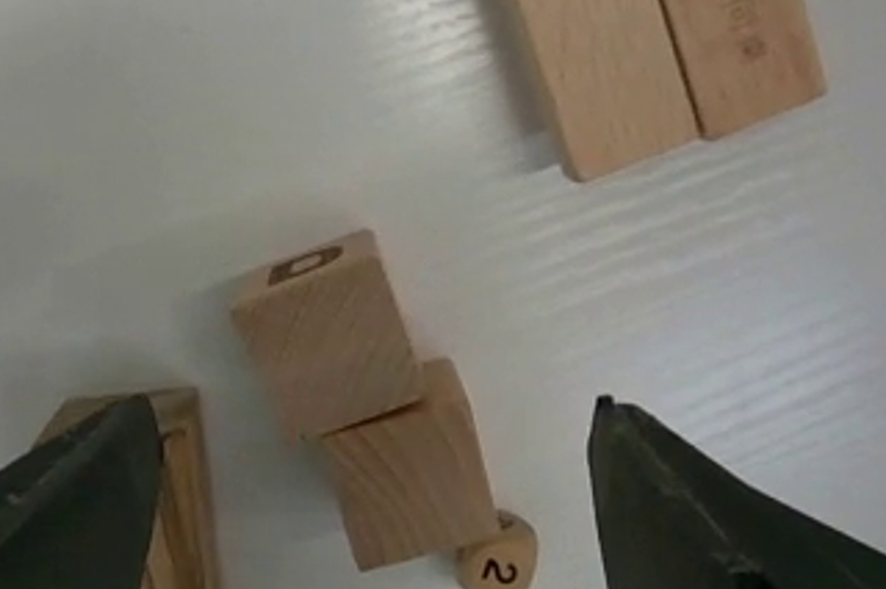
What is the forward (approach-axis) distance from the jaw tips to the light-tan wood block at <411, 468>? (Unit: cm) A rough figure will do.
3 centimetres.

